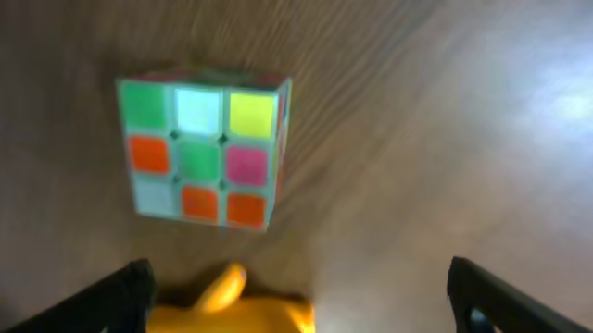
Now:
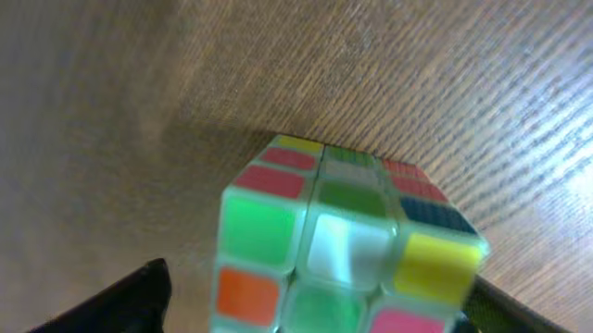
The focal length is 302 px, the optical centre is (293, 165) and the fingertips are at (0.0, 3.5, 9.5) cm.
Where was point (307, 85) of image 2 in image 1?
[196, 26]
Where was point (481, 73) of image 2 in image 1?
out of view
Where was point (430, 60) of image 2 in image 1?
out of view
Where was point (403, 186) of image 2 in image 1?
[255, 79]
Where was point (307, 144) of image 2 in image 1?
[201, 69]
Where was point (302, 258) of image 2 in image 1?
[175, 120]
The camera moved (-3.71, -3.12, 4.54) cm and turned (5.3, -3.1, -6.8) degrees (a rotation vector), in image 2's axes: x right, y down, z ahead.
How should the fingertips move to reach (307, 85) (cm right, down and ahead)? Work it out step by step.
In image 1: (196, 26)
Lens distortion: small
Corrected for the turn = (196, 26) rotated by (-5.3, 3.1, 6.8) degrees = (232, 51)
Disparity in x = 232 − 307 = -75 px
Pixels from centre = 232 − 293 = -61 px
Depth = (focal length × move right − pixels from centre × move ahead) / disparity = (302 × (-3.71) − (-61) × 4.54) / (-75) = (-1120.42 − (-276.94)) / (-75) = -843.48 / (-75) = 11.2 cm
Right of the camera = (x − centre x) × depth / focal length = (307 − 293) × 11.2 / 302 = 0.5 cm
Down from the camera = (y − centre y) × depth / focal length = (85 − 165) × 11.2 / 302 = -3.0 cm
Offset = (right, down, depth) − fingertips = (0.5, -3.0, 11.2) − (0.0, 3.5, 9.5) = (0.5, -6.5, 1.7) cm
Between the fingers? no
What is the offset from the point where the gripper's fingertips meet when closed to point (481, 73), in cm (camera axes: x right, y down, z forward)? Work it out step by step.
In image 1: out of view, so can't triangulate
Depth ≈ 10.1 cm
Right of the camera = (x − centre x) × depth / focal length = (481 − 293) × 10.1 / 302 = 6.3 cm
Down from the camera = (y − centre y) × depth / focal length = (73 − 165) × 10.1 / 302 = -3.1 cm
Offset = (right, down, depth) − fingertips = (6.3, -3.1, 10.1) − (0.0, 3.5, 9.5) = (6.3, -6.6, 0.6) cm
Between the fingers? no
